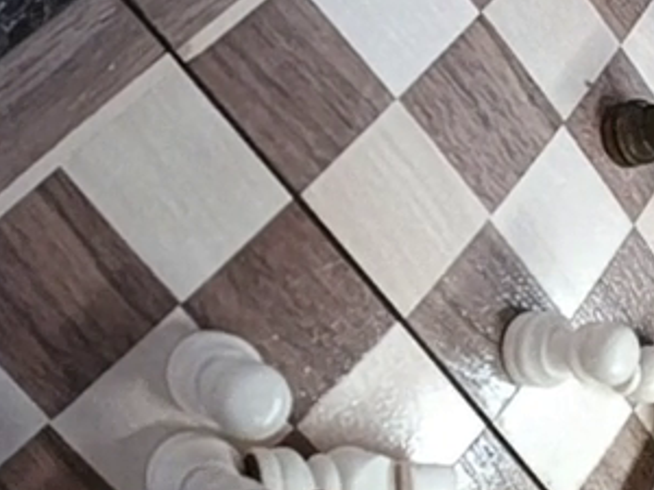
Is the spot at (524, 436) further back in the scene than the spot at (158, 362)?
Yes.
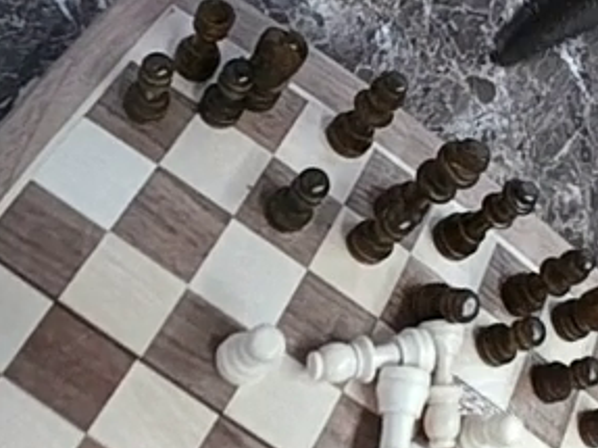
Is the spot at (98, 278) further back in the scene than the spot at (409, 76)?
No.
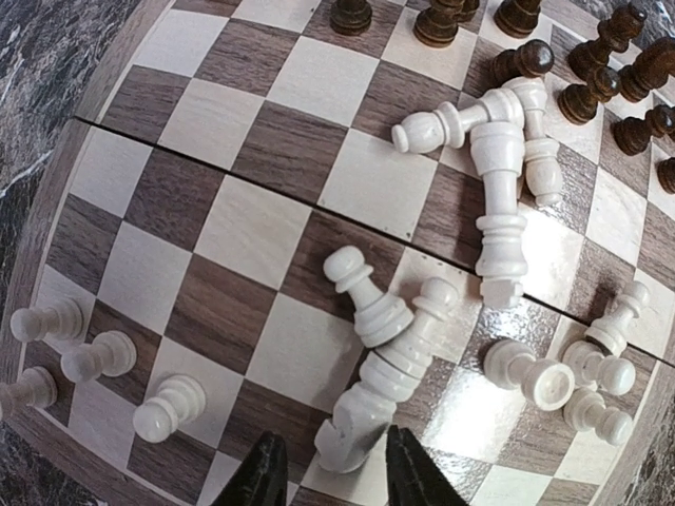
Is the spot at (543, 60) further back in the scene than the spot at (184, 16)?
No.
